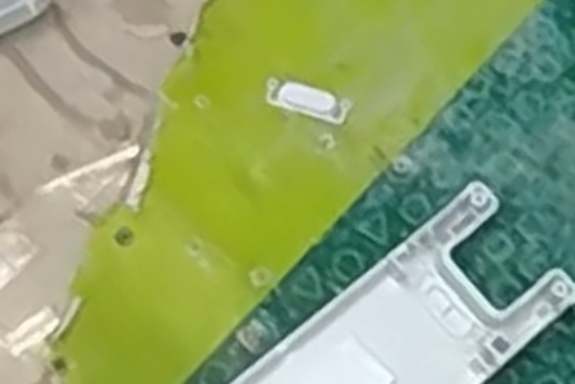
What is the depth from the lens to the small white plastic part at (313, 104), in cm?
33.3
